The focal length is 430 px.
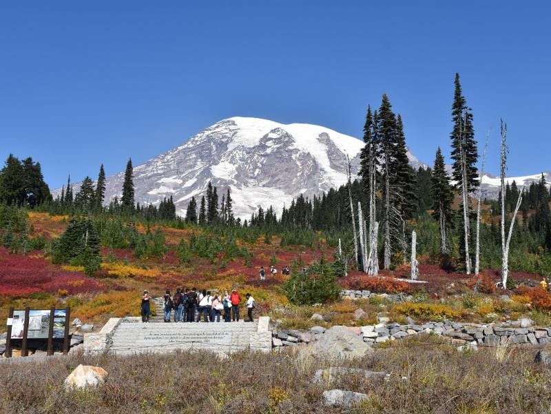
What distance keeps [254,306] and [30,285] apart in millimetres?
16143

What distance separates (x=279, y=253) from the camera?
210 feet

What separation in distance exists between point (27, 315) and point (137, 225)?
60646mm

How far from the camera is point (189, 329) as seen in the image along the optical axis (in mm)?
18188

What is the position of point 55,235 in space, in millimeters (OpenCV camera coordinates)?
(-28135, 3654, 55562)

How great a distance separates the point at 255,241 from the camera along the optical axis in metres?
76.0

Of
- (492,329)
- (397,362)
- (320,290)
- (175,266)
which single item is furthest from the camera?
(175,266)

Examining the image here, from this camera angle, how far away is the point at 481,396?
6434mm

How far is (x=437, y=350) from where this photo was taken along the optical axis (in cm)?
1136

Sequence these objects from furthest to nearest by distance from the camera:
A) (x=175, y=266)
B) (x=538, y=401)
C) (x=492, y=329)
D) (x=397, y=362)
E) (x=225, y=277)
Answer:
(x=175, y=266)
(x=225, y=277)
(x=492, y=329)
(x=397, y=362)
(x=538, y=401)

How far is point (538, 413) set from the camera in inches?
234

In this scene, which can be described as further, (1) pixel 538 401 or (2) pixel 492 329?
(2) pixel 492 329

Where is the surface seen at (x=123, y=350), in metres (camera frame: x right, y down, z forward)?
(-5.76, 5.42, 16.48)

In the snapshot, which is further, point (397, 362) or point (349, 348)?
point (349, 348)

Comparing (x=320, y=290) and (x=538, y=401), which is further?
(x=320, y=290)

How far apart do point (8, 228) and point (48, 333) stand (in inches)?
1349

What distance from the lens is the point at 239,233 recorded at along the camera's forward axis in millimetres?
78812

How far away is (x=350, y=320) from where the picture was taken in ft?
65.3

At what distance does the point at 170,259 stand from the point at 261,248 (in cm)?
2150

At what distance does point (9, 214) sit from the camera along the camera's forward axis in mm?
54750

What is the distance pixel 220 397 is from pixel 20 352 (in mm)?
14981

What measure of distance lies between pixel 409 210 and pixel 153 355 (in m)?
43.1

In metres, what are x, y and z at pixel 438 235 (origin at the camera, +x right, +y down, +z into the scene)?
(29.21, 5.13, 77.94)
